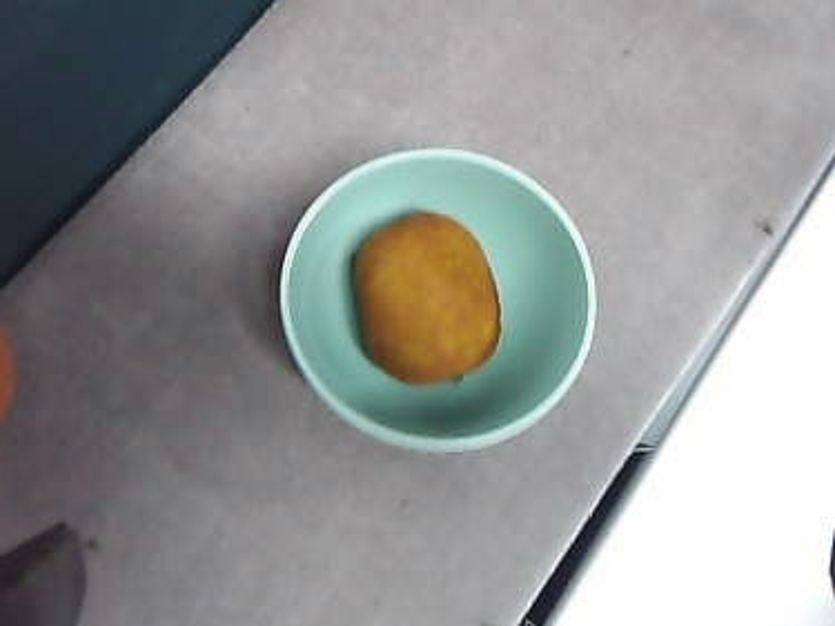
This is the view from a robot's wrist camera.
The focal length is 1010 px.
the bowl @ <526, 235> physical width: 120 millimeters
viewer distance to the bowl @ <526, 235>: 415 millimeters
